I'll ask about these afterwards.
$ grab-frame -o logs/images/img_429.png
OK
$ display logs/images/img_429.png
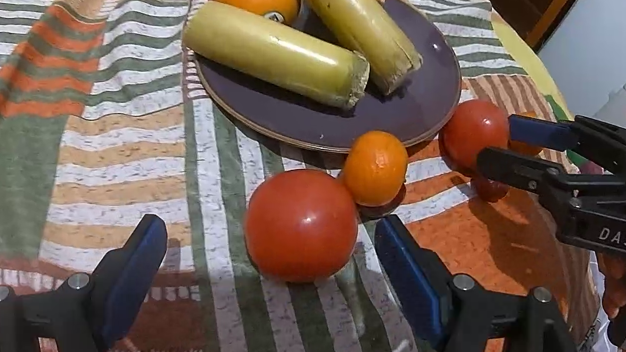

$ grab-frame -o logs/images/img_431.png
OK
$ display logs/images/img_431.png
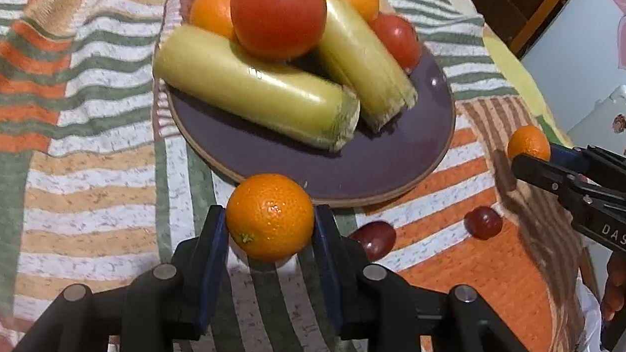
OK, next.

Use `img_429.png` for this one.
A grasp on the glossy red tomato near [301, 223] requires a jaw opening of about 4.6 centimeters.
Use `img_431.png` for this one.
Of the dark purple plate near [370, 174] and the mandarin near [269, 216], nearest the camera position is the mandarin.
